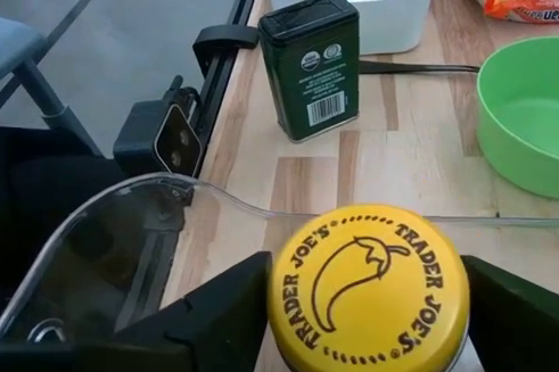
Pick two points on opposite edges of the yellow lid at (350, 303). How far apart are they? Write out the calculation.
Real span ~ 4.5 cm
Opposite edges: (269, 303), (468, 303)
Span in pixels = 468 - 269 = 199 px
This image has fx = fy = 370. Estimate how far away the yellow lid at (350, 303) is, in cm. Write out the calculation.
Distance from the camera = focal length * real span / span in pixels = 370 * 4.5 / 199 = 8.4 cm
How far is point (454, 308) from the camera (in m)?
0.08
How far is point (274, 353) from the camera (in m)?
0.19
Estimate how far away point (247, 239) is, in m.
0.23
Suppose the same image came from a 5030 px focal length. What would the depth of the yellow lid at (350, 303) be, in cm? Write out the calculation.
Distance from the camera = focal length * real span / span in pixels = 5030 * 4.5 / 199 = 113.7 cm
